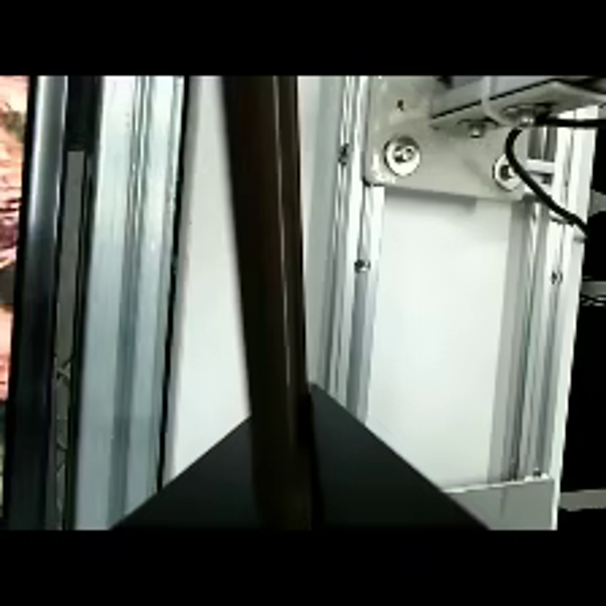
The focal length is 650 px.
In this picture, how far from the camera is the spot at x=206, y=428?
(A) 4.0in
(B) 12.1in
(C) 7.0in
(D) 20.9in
(B)
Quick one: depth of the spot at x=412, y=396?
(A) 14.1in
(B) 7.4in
(A)
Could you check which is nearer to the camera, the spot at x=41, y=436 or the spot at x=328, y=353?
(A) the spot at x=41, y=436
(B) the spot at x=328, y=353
(A)
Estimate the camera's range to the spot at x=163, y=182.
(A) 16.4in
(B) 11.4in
(B)
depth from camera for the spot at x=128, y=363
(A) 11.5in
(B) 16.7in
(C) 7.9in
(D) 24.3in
(A)
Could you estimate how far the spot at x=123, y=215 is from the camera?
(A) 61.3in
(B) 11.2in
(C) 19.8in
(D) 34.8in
(B)
